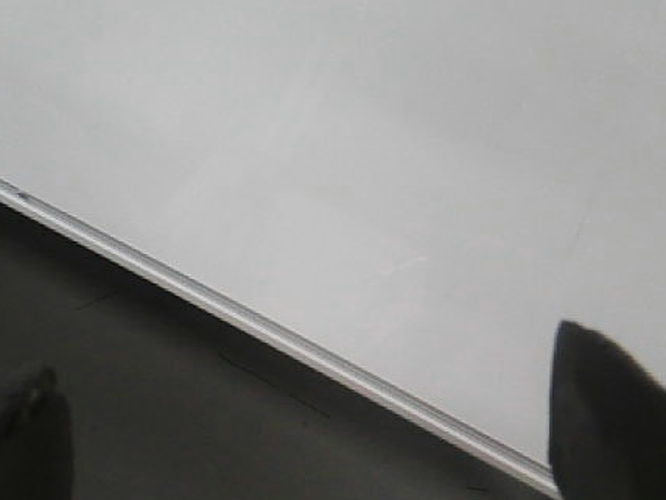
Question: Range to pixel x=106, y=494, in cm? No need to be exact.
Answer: around 113 cm

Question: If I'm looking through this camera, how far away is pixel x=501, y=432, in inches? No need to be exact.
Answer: around 19 in

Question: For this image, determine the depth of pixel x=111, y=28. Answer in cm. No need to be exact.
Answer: around 46 cm

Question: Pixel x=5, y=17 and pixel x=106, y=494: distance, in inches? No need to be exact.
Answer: around 33 in

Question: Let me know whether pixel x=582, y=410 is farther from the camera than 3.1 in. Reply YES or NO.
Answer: YES

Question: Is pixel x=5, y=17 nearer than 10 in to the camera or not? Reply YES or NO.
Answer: NO

